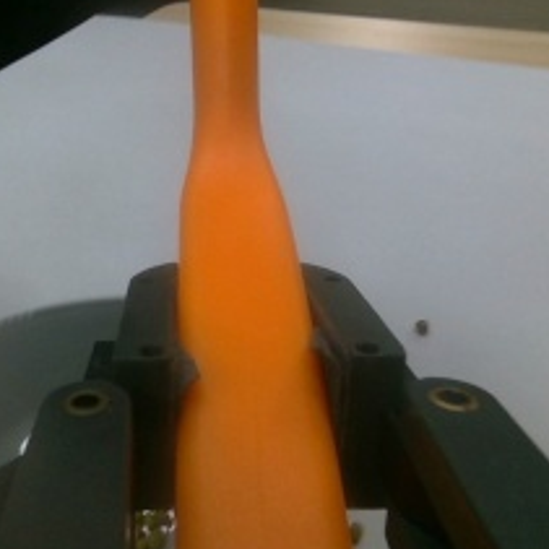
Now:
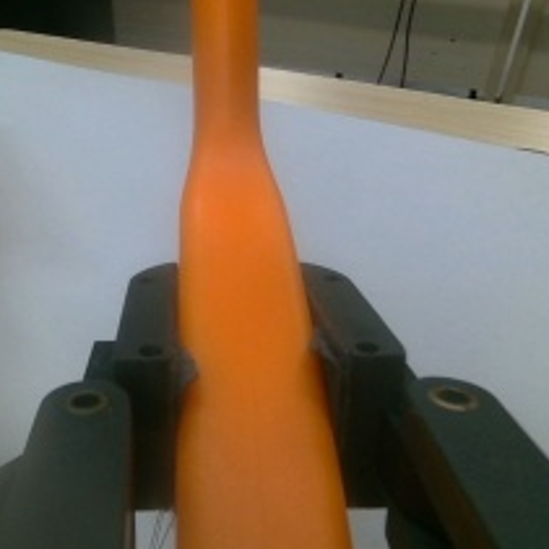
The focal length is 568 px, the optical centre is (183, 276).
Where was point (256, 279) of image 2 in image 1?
moved
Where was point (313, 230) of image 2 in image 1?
out of view
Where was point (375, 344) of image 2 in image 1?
on the gripper
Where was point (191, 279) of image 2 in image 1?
moved
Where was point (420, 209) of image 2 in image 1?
out of view
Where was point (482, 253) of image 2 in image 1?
out of view
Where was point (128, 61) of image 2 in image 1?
[350, 28]
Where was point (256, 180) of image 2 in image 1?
moved
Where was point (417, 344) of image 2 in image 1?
out of view
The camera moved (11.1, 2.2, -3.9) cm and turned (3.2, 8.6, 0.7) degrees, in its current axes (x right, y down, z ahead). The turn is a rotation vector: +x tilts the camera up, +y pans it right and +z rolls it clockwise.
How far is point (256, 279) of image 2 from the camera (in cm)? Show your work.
Match in image 1: it moved, so can't triangulate
Depth ≈ 10.1 cm
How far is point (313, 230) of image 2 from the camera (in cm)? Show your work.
Match in image 1: out of view, so can't triangulate
Depth ≈ 26.7 cm
